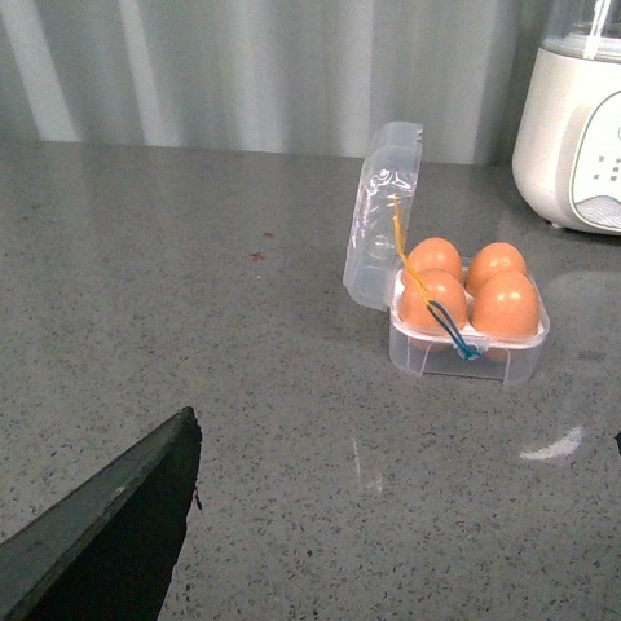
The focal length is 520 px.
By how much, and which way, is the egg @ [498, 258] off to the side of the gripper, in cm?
right 8.2 cm
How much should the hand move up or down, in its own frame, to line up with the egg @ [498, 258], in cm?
down 6.9 cm
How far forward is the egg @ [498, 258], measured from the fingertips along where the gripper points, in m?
0.244 m
